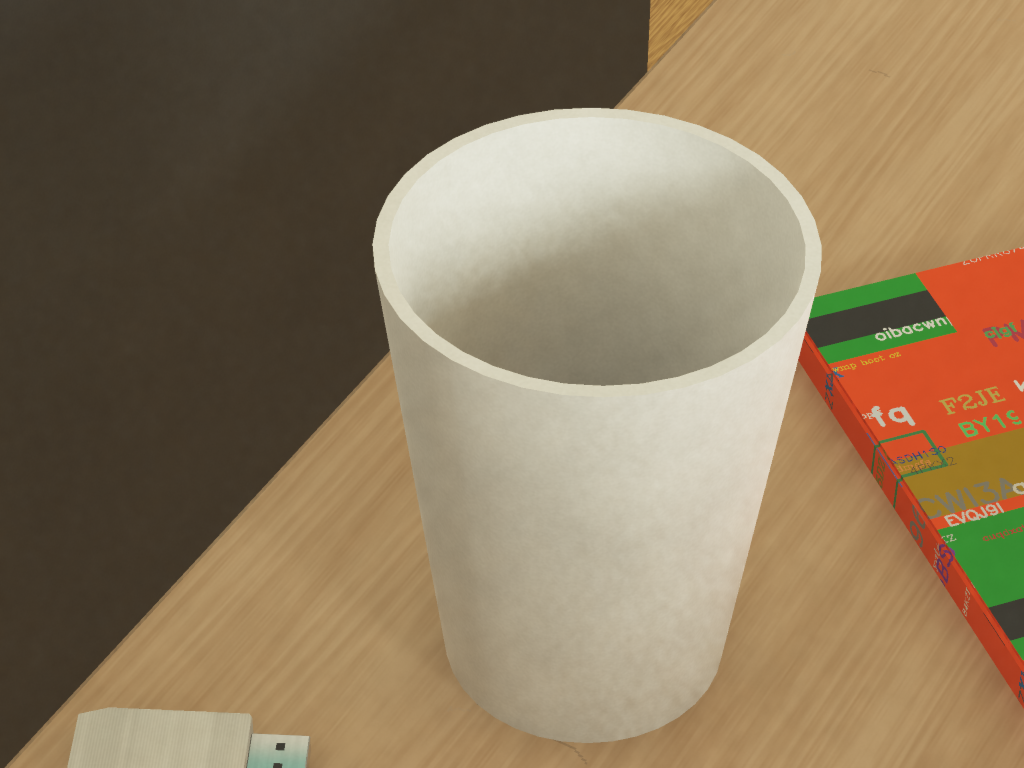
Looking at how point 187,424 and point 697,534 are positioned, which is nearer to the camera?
point 697,534

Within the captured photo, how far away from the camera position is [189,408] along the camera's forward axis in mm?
886

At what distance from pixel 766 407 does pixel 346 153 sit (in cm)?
37.9

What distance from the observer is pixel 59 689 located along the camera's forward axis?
2.877 ft

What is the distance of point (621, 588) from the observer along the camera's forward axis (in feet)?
1.892

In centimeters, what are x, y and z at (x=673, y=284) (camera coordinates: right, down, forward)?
(3.3, -2.0, 61.1)

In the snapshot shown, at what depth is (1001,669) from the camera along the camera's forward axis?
2.066ft

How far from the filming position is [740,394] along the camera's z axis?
21.51 inches

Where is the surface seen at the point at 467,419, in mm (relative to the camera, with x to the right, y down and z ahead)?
(-8, 6, 550)

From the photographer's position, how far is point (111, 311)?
2.709ft

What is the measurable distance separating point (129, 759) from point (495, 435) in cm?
11.0

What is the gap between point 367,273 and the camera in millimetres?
961

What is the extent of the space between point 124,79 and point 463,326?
0.214 m

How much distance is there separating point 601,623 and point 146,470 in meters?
0.317

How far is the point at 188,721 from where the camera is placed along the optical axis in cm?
60.6

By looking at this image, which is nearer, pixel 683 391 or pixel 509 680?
pixel 683 391

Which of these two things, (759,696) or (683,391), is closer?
(683,391)
